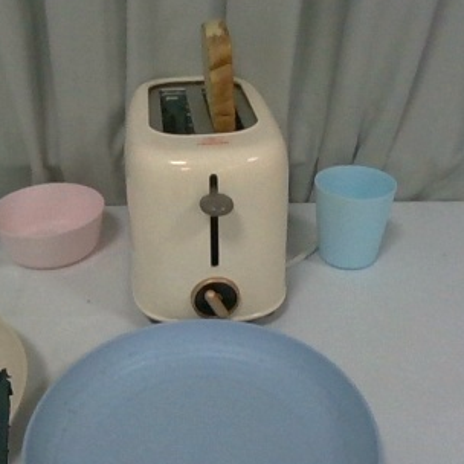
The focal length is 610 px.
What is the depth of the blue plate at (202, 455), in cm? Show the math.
Real size: about 22.3 cm
Opposite edges: (22, 458), (379, 458)
Apparent size = 379 - 22 = 357 px
Distance = focal length * real size / apparent size = 610 * 22.3 / 357 = 38.1 cm
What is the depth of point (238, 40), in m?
0.593
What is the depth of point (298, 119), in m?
0.652
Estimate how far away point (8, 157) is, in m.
0.691
